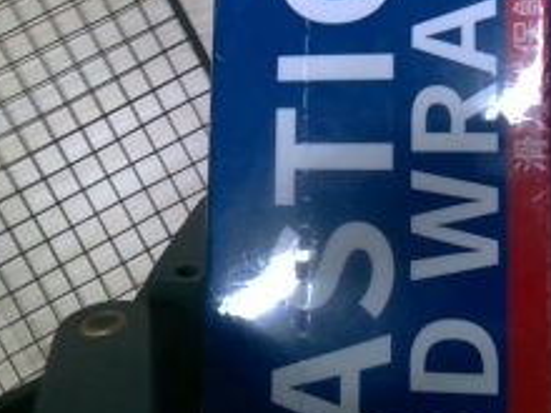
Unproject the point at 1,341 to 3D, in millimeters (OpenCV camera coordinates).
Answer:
(-126, 62, 269)

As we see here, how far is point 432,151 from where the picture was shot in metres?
0.07

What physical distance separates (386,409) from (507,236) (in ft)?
0.08

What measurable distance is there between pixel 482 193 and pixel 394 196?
1.1cm

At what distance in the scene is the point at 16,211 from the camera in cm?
26.4

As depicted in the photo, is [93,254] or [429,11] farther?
[93,254]

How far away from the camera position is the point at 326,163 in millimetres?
68

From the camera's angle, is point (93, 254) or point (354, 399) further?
point (93, 254)

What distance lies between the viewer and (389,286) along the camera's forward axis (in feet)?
0.22

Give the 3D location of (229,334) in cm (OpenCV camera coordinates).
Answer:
(-0.6, 1.6, 7.1)

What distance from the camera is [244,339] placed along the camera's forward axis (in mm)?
71

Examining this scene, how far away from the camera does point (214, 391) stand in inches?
2.79

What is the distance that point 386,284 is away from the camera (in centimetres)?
6.6

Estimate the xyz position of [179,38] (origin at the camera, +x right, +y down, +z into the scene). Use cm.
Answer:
(-4.4, -7.8, 25.6)

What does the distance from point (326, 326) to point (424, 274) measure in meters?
0.01

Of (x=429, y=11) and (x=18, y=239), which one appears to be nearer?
(x=429, y=11)

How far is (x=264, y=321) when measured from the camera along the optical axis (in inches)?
2.75

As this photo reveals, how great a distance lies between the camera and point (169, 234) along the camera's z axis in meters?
0.26

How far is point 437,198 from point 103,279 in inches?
8.94

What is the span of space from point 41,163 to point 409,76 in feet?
0.76
